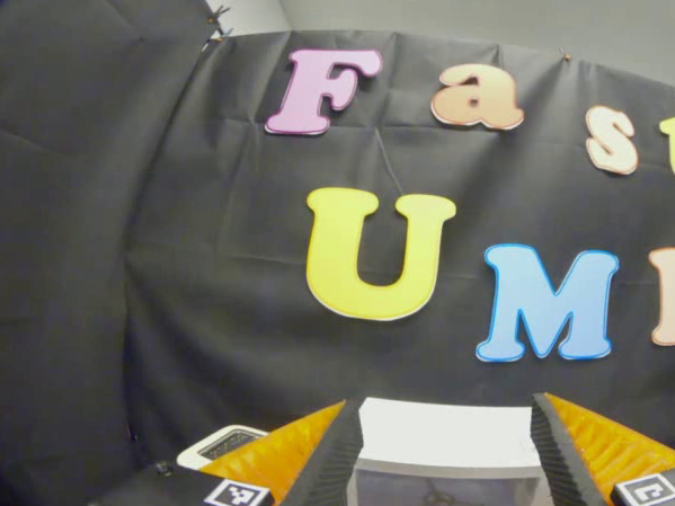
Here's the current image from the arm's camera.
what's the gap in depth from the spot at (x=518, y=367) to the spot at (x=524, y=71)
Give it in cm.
about 15 centimeters

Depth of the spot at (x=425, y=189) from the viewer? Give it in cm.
about 86 centimeters

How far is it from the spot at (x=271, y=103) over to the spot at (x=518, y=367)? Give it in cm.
about 107 centimeters

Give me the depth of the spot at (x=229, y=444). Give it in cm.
about 59 centimeters

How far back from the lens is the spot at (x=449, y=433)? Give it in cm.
about 53 centimeters

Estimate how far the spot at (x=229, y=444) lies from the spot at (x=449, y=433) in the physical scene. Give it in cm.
about 41 centimeters

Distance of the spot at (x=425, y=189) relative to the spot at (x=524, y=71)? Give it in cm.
about 59 centimeters

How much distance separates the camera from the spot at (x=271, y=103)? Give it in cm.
about 99 centimeters

